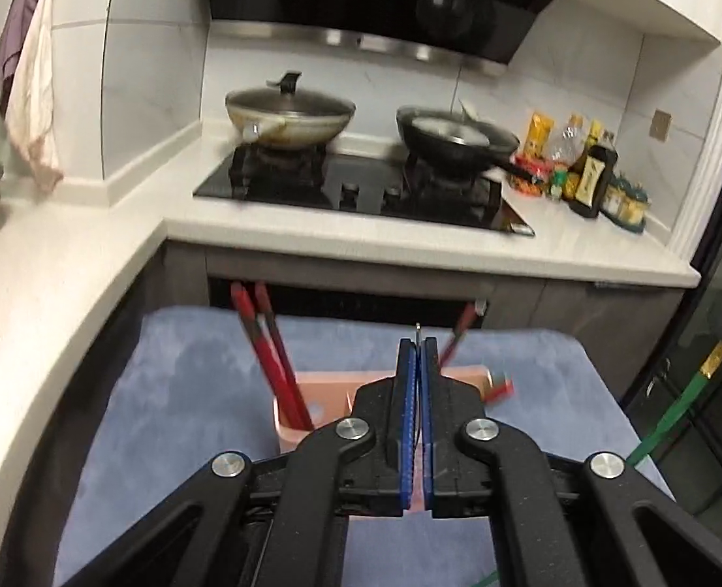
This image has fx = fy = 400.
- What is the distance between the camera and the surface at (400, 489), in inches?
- That's 2.9 inches.
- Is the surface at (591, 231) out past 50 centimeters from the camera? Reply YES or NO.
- YES
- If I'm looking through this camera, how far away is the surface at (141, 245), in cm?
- It's about 59.4 centimeters away.
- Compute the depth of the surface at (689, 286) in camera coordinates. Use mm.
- About 882 millimeters.
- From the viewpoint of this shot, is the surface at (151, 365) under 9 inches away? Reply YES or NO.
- NO
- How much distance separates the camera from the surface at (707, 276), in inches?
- Roughly 32.9 inches.
